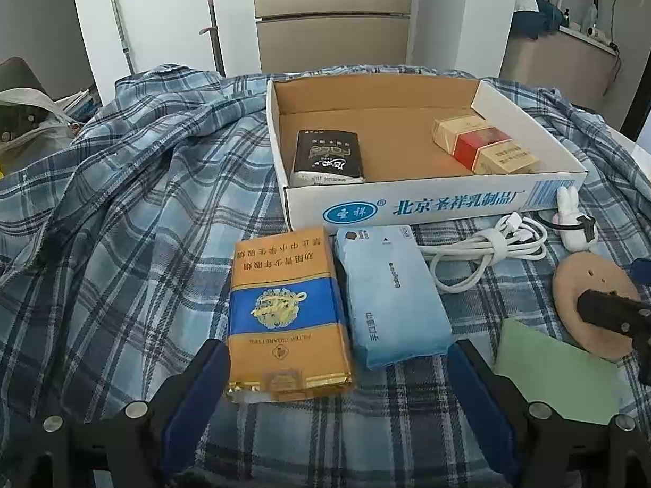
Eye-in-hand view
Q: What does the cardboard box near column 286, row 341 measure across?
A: 2.1 in
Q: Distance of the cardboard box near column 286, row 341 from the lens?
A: 5.5 in
